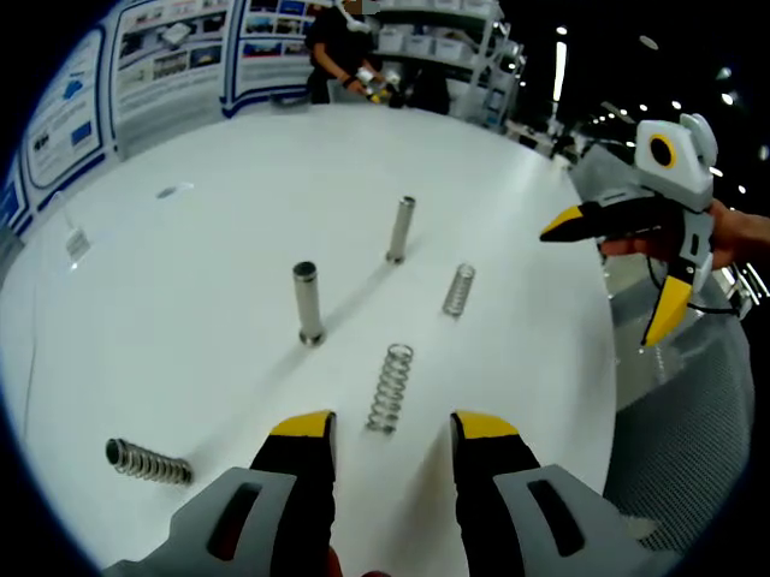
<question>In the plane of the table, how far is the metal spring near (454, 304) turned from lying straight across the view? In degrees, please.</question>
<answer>65</answer>
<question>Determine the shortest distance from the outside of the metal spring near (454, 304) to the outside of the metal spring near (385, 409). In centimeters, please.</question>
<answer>4</answer>
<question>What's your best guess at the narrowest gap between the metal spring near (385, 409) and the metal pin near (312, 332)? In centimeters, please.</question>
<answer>4</answer>
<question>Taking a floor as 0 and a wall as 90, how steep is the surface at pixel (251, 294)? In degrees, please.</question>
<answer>0</answer>
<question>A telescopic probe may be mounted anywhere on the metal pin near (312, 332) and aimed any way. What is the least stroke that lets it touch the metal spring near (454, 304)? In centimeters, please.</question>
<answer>9</answer>
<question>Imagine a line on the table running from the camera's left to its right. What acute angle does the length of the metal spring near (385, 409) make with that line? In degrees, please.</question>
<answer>75</answer>
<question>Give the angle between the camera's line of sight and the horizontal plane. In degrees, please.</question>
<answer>46</answer>
